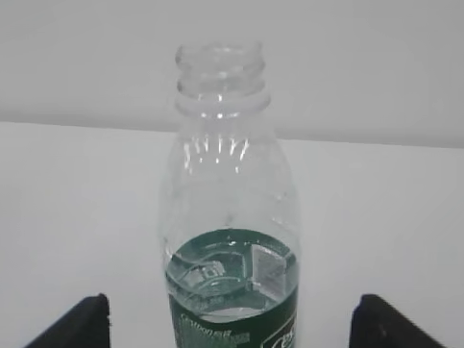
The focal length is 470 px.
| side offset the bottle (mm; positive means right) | +5 |
